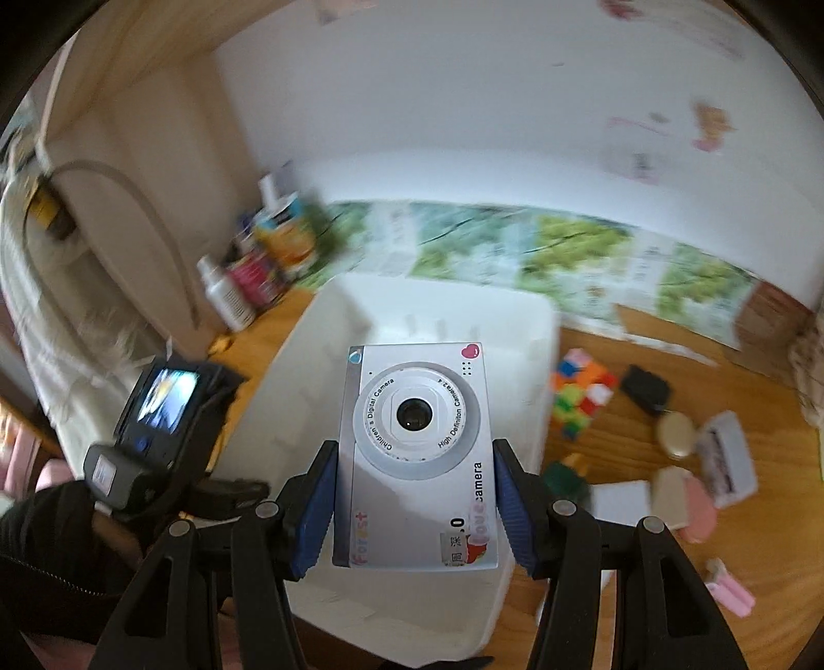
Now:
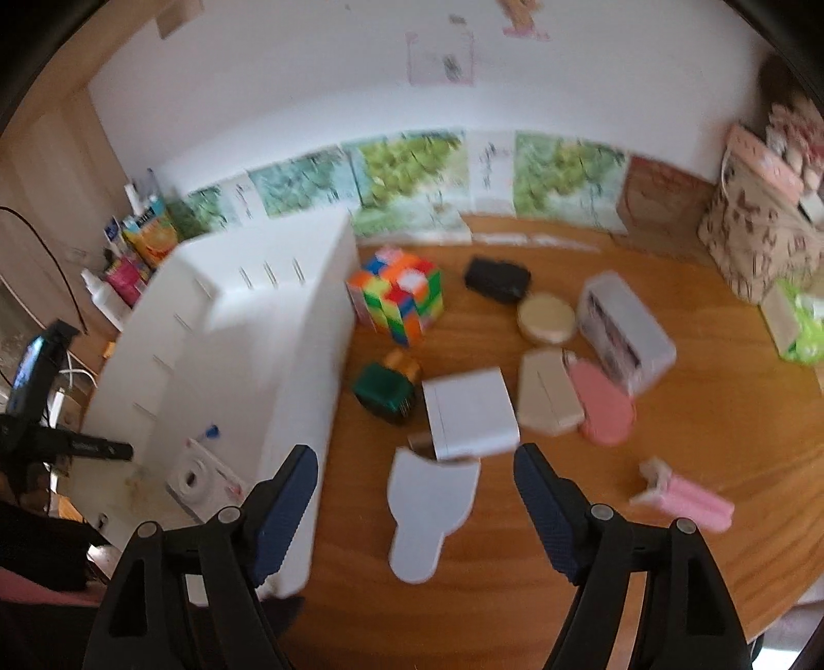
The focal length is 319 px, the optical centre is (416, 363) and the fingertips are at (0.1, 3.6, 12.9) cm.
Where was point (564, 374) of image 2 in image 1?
[683, 489]
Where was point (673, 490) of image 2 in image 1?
[722, 582]
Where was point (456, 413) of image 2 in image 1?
[614, 514]
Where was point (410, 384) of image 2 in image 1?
[586, 486]
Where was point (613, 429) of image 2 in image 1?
[700, 533]
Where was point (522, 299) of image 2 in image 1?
[662, 414]
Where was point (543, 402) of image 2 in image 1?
[667, 510]
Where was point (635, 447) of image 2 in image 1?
[709, 547]
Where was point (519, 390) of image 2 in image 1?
[654, 498]
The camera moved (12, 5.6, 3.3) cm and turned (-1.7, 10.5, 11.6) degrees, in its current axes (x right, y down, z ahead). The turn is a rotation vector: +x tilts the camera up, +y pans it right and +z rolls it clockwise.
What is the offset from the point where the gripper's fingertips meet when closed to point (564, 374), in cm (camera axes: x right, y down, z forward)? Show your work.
Match in image 1: (683, 489)
Lens distortion: too large to triangulate
Depth by eye: about 22.0 cm
Right of the camera: about 11.0 cm
Down from the camera: about 0.8 cm
Offset = (right, down, depth) - fingertips = (11.0, 0.8, 22.0) - (0.1, 3.6, 12.9) = (10.9, -2.8, 9.1) cm
Between the fingers? no
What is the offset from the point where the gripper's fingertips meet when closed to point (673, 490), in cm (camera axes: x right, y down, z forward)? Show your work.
Match in image 1: (722, 582)
Lens distortion: too large to triangulate
Depth by eye: about 16.0 cm
Right of the camera: about 18.6 cm
Down from the camera: about 9.2 cm
Offset = (right, down, depth) - fingertips = (18.6, 9.2, 16.0) - (0.1, 3.6, 12.9) = (18.5, 5.6, 3.1) cm
Between the fingers? no
